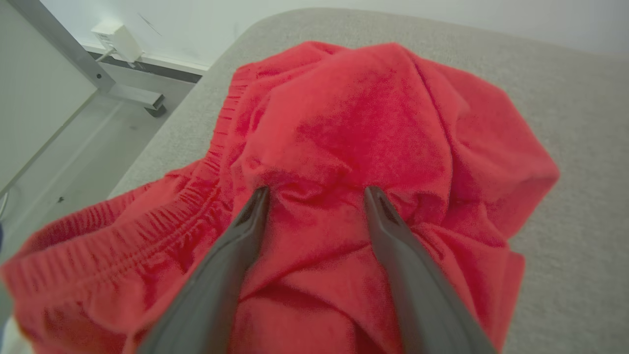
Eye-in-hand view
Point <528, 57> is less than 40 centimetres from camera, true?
yes
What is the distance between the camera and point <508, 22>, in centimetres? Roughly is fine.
31 centimetres
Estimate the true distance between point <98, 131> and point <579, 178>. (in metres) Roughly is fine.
0.96 metres
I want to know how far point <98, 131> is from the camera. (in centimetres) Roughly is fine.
67 centimetres
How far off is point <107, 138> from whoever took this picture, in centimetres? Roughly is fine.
65 centimetres
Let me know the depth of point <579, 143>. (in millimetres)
135 millimetres
